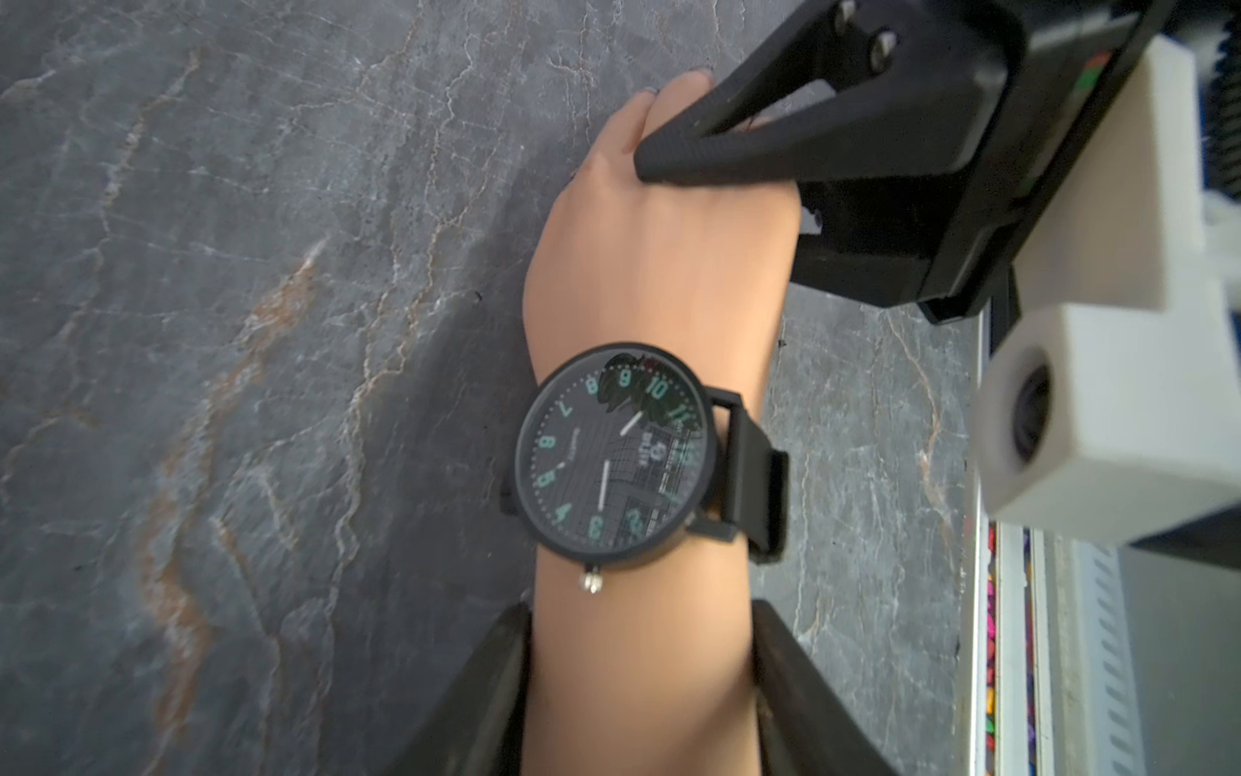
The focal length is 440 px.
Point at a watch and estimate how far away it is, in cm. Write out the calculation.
Pixel: (611, 451)
Edge pixels: (514, 462), (774, 449)
Size in the image = √((774 - 514)² + (462 - 449)²) = 260 px
True size ≈ 5.8 cm
Distance = focal length × true size / size in the image = 440 × 5.8 / 260 = 9.8 cm
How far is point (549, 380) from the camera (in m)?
0.100
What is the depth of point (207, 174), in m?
0.131
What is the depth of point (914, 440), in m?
0.225
